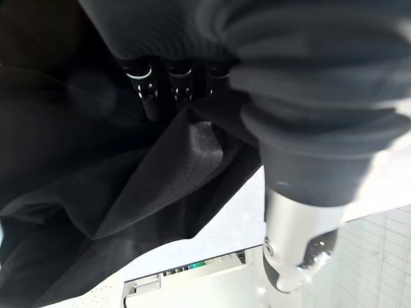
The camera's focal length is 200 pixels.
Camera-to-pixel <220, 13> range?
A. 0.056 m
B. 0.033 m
A. 0.056 m
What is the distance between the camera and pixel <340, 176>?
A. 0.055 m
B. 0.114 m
A. 0.055 m
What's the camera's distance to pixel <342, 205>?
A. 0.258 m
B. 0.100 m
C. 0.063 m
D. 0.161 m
C. 0.063 m
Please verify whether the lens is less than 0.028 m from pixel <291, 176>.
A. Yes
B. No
B. No
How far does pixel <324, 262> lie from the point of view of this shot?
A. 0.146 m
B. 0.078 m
B. 0.078 m
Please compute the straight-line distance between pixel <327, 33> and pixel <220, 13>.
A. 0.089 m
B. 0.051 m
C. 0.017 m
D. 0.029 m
D. 0.029 m
